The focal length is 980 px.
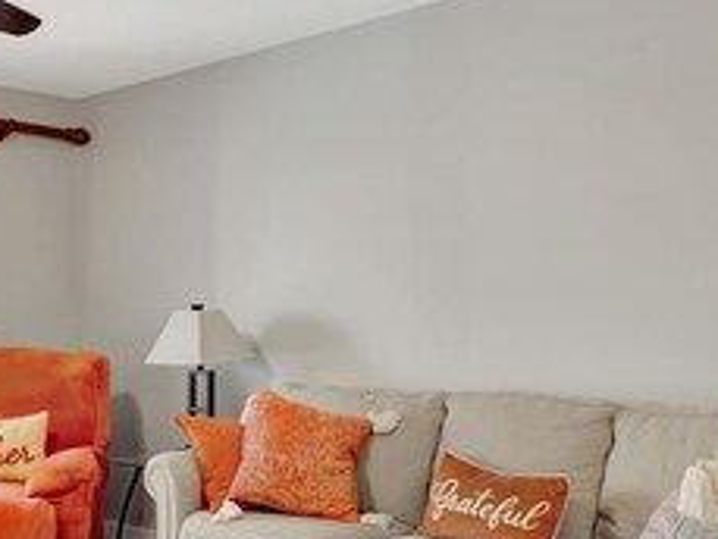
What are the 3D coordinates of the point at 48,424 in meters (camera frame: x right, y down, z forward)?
(-1.42, 0.72, 4.34)

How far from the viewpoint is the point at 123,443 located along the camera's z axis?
5063 millimetres

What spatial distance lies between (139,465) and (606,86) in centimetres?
252

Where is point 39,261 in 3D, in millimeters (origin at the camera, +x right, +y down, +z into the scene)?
(-1742, -51, 5181)

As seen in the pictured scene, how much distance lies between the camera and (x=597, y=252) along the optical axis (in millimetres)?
3772

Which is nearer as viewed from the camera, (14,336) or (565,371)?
(565,371)

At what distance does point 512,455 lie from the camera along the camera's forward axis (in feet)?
11.5

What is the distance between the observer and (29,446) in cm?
418

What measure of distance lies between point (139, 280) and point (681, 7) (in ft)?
8.96

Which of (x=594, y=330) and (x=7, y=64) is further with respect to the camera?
(x=7, y=64)

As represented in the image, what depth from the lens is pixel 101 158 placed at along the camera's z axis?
5.31 metres

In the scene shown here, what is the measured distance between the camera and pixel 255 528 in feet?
11.1

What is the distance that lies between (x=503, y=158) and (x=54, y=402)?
2201mm

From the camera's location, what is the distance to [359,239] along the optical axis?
430 cm

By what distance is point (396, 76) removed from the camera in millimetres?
4226

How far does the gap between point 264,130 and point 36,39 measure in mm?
1118

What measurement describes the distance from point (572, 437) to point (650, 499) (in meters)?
0.32

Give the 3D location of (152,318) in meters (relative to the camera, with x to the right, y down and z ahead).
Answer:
(-1.07, 0.25, 5.01)

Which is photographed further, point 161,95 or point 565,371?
point 161,95

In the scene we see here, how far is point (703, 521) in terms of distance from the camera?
9.04 feet

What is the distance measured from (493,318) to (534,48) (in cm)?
100
